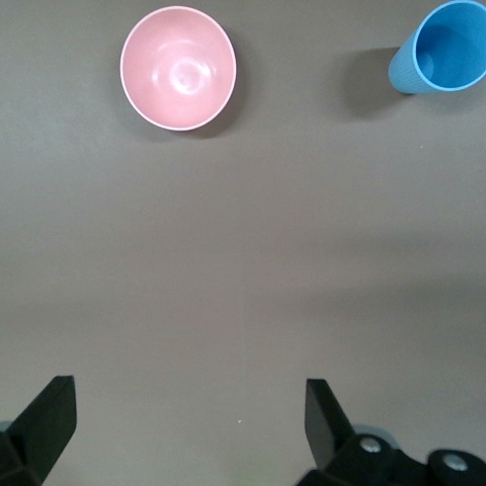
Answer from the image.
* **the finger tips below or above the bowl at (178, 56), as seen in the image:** below
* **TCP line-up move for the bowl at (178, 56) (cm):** left: 3.8; up: 25.5
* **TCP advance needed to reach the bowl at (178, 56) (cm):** 35.4
